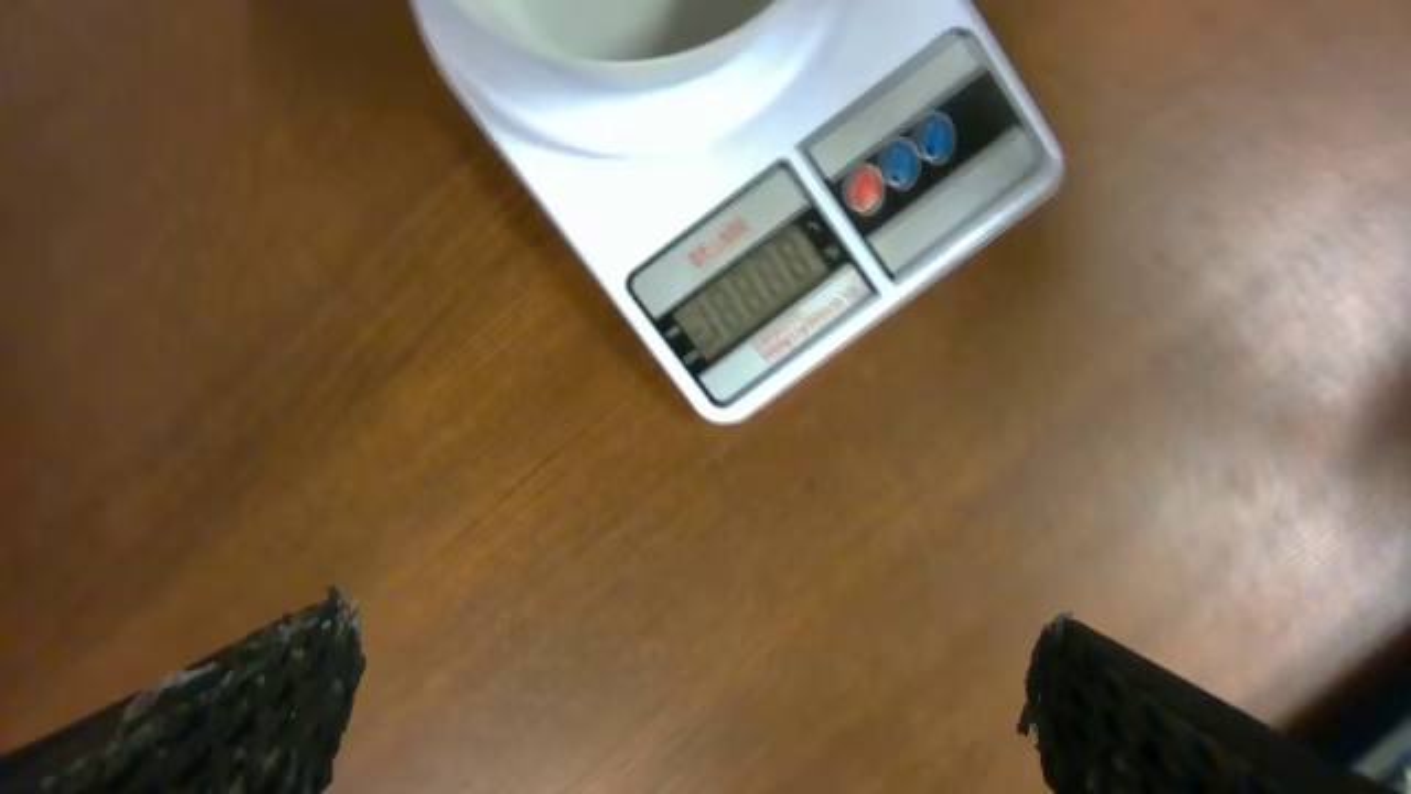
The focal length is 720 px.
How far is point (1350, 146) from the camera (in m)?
0.257
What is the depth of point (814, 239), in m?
0.242
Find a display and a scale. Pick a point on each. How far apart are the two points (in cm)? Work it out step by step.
Display: pixel (781, 272), depth ≈ 24.3 cm
Scale: pixel (766, 190), depth ≈ 23.9 cm
Offset in the image plane ≈ 2.7 cm
Depth offset = 24.3 - 23.9 = 0.4 cm
Straight-line distance = √(offset in the image plane² + depth offset²) = √(2.7² + 0.4²) = 2.7 cm
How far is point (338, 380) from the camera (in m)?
0.265
